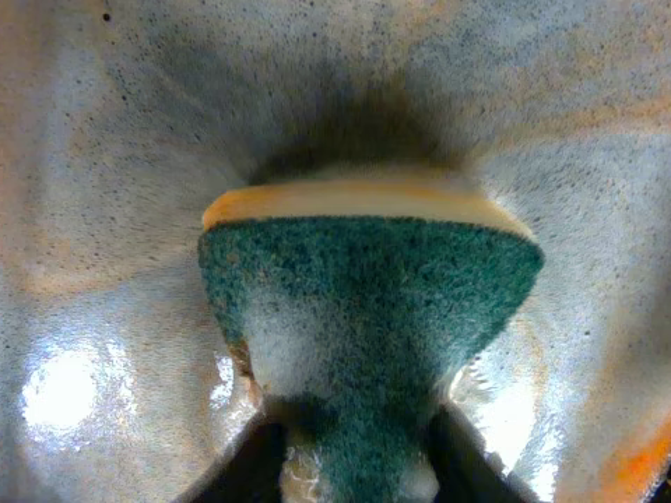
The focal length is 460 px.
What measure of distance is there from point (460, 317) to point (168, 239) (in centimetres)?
6.6

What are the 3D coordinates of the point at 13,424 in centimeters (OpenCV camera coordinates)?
(-8.2, 4.4, 12.0)

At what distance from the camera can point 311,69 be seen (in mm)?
91

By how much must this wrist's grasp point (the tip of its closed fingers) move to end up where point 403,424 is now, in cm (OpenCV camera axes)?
(0.7, -0.4, -1.6)

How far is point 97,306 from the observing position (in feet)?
0.36

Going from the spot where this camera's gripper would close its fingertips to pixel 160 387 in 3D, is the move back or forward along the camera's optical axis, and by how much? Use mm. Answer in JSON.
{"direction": "forward", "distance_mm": 18}

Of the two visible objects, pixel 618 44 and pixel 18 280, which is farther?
pixel 18 280

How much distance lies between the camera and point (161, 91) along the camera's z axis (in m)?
0.10

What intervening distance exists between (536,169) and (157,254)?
0.09 m

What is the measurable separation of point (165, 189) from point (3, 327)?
54 mm

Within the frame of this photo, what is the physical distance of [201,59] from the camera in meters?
0.09

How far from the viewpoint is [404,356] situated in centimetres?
7.6

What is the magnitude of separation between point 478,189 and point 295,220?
0.144 ft

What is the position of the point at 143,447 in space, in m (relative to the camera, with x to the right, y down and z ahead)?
(-0.049, 0.050, 0.119)

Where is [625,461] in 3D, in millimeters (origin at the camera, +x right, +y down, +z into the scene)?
(73, 53, 110)

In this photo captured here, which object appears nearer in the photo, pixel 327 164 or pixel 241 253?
pixel 241 253

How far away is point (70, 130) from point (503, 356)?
4.23 inches

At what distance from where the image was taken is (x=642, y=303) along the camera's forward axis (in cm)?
9.8

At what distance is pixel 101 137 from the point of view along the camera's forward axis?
9.8 centimetres

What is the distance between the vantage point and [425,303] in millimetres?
74

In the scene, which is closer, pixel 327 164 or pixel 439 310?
pixel 439 310

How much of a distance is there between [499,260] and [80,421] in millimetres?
110

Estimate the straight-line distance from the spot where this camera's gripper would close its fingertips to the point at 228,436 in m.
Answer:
0.04

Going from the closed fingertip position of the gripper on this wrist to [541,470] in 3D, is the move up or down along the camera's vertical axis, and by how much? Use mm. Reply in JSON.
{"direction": "down", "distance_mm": 22}

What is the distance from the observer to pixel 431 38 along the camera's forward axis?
8.8 centimetres
